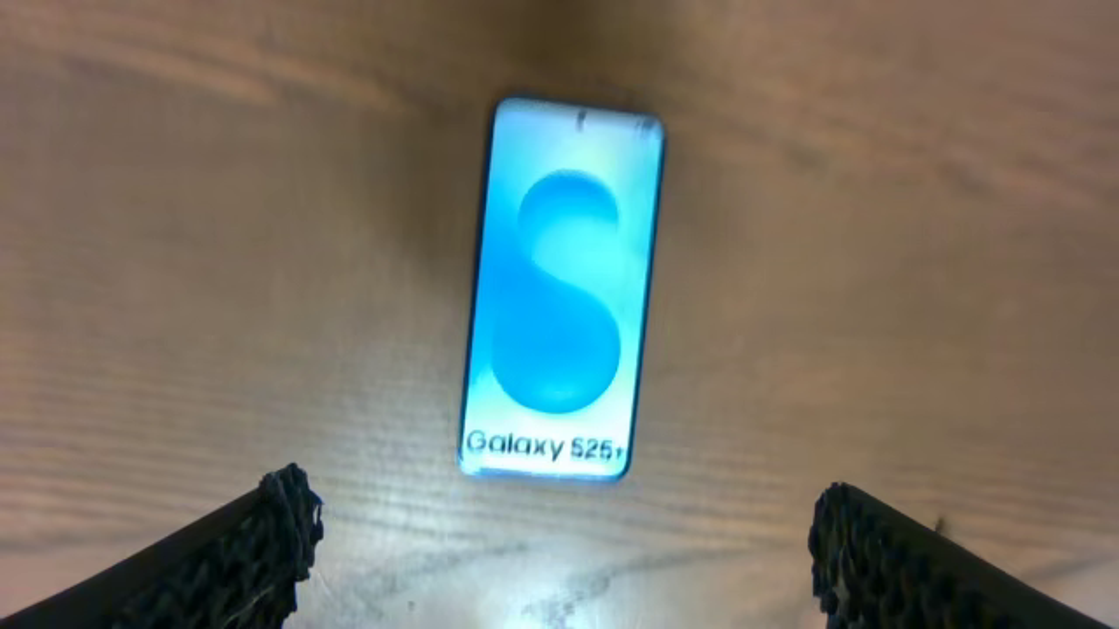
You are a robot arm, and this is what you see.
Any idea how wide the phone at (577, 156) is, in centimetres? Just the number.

7.4

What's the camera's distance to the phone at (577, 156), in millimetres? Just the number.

238

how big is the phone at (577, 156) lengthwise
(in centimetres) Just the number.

15.8

